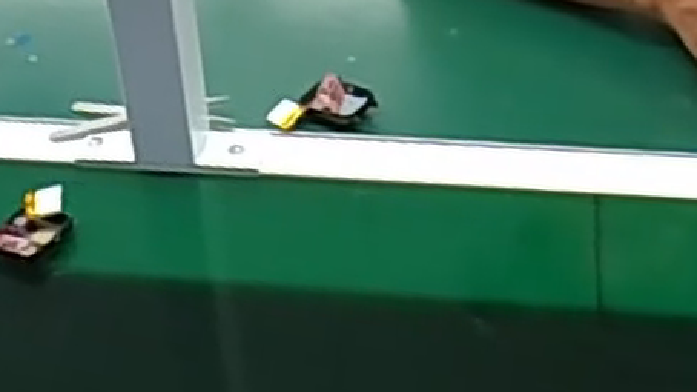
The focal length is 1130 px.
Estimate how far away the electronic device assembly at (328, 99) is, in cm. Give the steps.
Opposite edges: (271, 108), (377, 104)
True size ~ 6.9 cm
Apparent size = sqrt((377 - 271)**2 + (108 - 104)**2) = 106 px
Distance from the camera = focal length * true size / apparent size = 1130 * 6.9 / 106 = 73.6 cm
